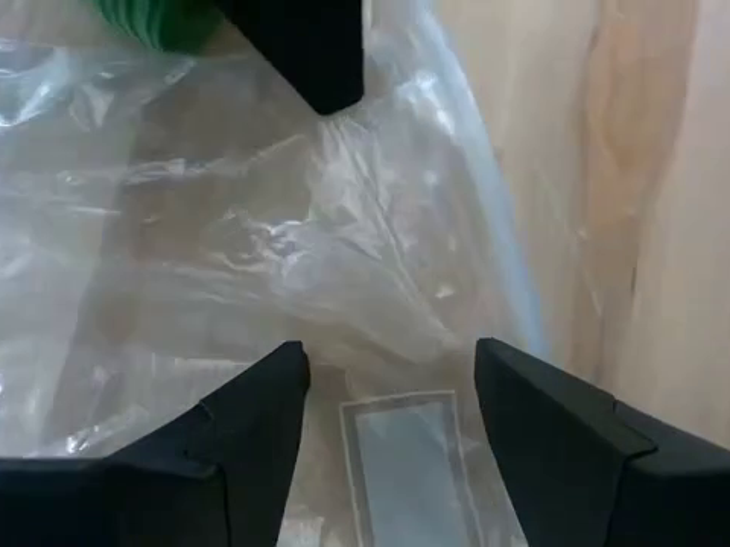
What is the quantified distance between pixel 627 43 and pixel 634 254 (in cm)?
5.9

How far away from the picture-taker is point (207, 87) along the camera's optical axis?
119 millimetres

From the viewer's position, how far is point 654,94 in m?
0.136

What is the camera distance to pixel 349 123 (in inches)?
4.83

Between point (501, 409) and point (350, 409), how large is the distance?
0.119 feet

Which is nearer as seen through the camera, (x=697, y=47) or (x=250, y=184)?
(x=250, y=184)

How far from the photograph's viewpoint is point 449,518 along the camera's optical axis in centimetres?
11.2

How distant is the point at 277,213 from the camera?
0.117 meters

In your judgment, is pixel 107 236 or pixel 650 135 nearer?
pixel 107 236

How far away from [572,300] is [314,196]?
6.9 centimetres

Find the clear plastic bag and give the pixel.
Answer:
(133, 242)

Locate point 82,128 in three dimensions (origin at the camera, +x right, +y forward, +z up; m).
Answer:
(-0.067, 0.114, 0.034)

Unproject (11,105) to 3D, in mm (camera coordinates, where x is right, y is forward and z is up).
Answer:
(-83, 112, 40)

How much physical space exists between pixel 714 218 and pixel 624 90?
42 mm

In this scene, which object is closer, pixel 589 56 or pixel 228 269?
pixel 228 269

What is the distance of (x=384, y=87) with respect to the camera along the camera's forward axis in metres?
0.125

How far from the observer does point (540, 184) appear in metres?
0.127

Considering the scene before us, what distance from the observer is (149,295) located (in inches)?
4.35
